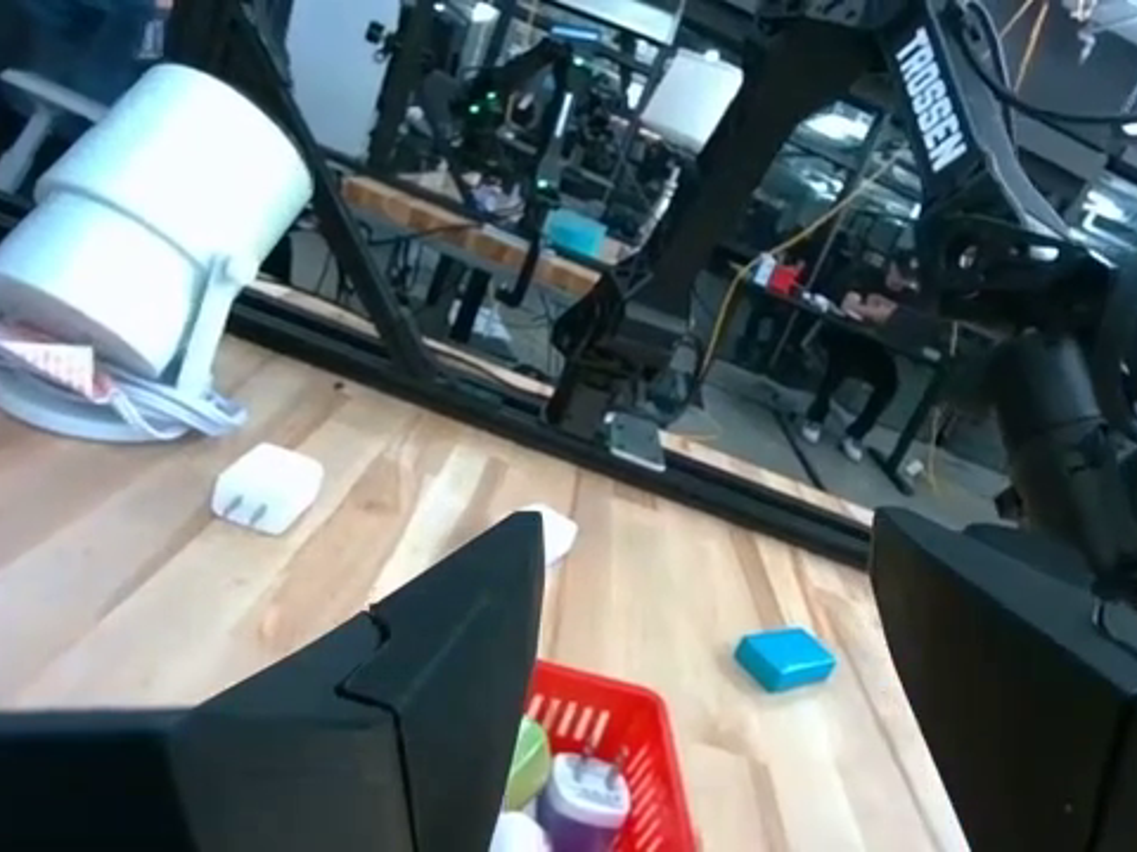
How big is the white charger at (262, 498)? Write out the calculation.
Physical span ≈ 4.7 cm
Edges: (252, 529), (280, 449)
Span in the image = √((280 − 252)² + (529 − 449)²) = 85 px
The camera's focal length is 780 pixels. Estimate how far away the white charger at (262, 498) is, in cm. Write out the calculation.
Distance = focal length × physical span / span in the image = 780 × 4.7 / 85 = 43.1 cm
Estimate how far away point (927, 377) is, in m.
4.255
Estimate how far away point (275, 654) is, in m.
0.330
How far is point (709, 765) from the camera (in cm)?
37.9
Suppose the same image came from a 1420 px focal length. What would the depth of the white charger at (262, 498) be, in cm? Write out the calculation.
Distance = focal length × physical span / span in the image = 1420 × 4.7 / 85 = 78.5 cm
